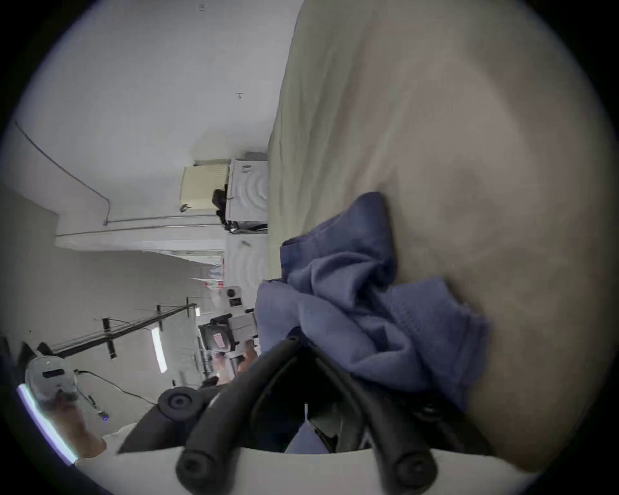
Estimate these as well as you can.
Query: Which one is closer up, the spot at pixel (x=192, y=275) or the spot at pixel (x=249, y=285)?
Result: the spot at pixel (x=249, y=285)
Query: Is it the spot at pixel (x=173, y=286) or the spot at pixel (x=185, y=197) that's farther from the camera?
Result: the spot at pixel (x=173, y=286)
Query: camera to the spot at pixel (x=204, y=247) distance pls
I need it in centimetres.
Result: 249 cm
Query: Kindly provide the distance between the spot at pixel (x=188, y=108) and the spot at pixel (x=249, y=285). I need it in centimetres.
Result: 134 cm
